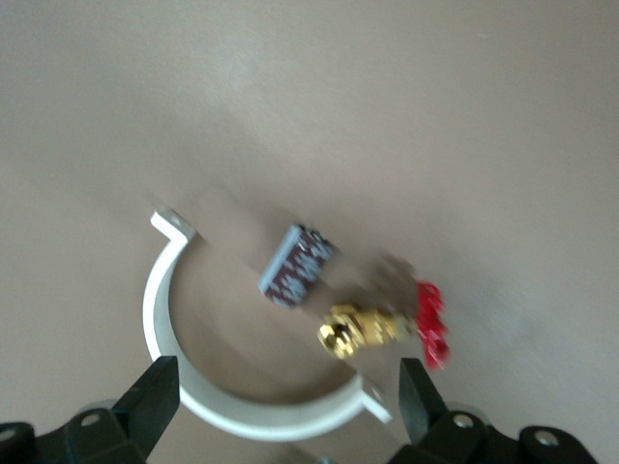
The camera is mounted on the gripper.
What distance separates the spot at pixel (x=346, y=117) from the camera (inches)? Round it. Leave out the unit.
9
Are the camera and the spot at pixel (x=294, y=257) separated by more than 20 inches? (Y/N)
N
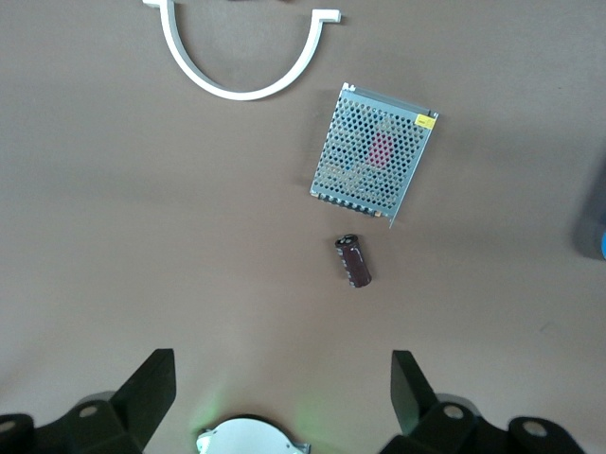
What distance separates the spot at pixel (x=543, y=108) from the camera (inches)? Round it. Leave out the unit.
15
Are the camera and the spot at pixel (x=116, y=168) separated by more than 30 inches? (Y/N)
N
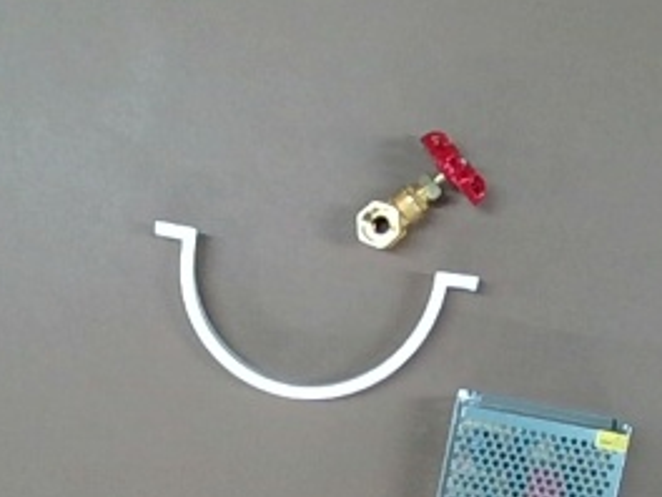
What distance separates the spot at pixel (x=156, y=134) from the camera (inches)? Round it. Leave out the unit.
24
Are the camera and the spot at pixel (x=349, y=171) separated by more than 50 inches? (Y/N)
N
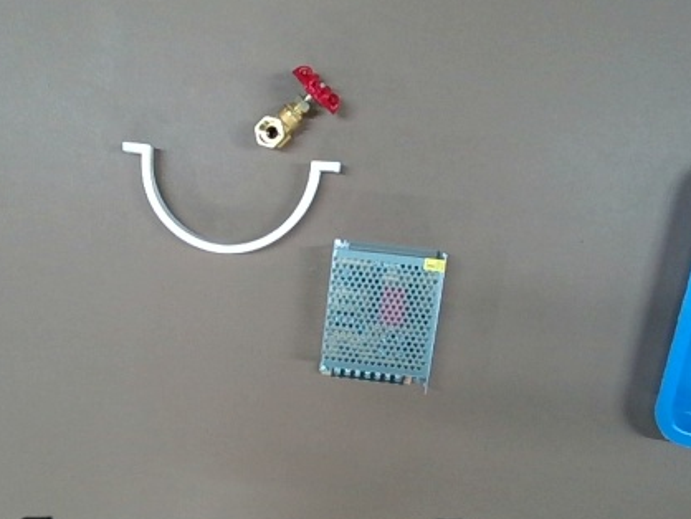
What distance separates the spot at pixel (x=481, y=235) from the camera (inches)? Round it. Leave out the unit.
24
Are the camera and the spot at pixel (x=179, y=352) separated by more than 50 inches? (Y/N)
N
